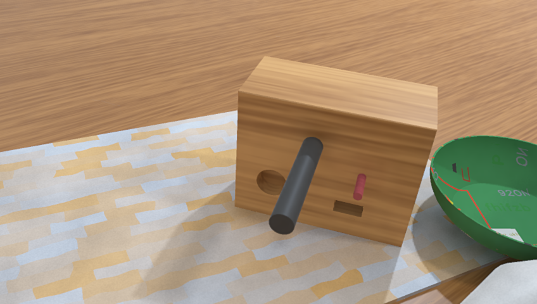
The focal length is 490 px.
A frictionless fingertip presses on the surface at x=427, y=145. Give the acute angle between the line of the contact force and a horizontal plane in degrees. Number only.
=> 0
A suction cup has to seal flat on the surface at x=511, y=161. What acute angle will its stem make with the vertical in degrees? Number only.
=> 52
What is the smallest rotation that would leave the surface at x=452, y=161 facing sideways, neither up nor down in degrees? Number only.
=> 35
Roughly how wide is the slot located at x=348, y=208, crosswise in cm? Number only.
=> 0.9
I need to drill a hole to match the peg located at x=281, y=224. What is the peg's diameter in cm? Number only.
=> 1.2
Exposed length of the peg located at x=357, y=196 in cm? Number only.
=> 1.8
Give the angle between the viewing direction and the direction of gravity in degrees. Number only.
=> 56
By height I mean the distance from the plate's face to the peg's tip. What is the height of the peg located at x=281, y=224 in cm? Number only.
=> 6.8
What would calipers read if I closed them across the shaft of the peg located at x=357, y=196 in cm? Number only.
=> 0.5
